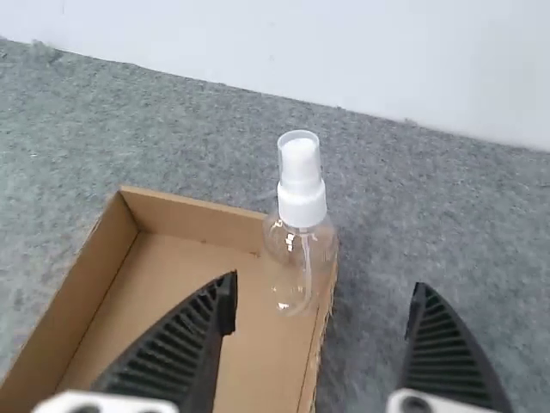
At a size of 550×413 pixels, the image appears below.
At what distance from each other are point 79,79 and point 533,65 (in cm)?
43.2

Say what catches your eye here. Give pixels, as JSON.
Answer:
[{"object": "clear bottle", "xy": [297, 241]}]

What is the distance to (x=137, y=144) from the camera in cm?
36.4

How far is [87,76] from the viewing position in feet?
1.376

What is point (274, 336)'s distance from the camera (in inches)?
10.56

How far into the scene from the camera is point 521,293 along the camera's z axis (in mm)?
284

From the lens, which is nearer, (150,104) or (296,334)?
(296,334)

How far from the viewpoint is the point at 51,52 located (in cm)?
44.2

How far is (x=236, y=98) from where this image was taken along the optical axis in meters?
0.402

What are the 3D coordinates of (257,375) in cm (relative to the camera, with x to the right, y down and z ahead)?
(-1.7, 11.1, 25.7)

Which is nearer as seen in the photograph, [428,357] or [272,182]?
[428,357]

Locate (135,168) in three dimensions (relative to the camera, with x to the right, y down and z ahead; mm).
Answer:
(-133, -35, 348)

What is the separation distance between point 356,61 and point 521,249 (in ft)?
0.686

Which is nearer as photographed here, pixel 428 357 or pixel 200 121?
pixel 428 357

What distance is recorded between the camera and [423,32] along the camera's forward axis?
316 millimetres

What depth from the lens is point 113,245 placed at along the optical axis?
11.10 inches

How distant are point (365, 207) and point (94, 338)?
22.5 cm

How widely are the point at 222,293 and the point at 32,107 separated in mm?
385
